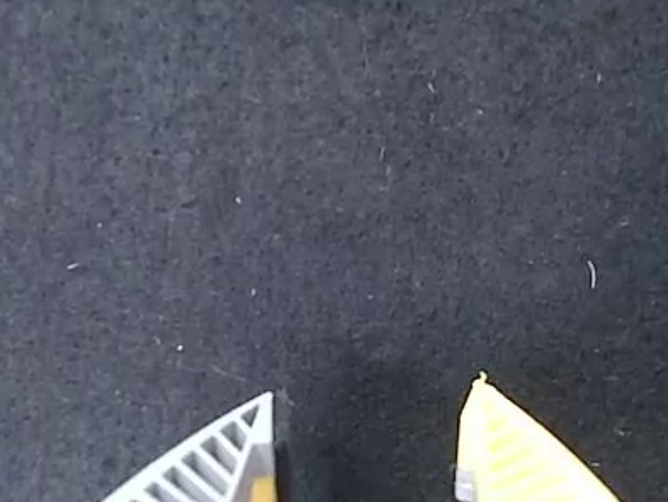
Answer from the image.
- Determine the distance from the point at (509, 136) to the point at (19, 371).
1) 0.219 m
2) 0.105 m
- 2) 0.105 m
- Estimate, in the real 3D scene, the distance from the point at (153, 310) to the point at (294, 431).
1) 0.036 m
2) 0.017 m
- 1) 0.036 m
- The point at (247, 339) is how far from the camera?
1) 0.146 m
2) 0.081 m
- 1) 0.146 m
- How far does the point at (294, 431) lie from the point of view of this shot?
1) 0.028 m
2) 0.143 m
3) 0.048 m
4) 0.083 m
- 2) 0.143 m
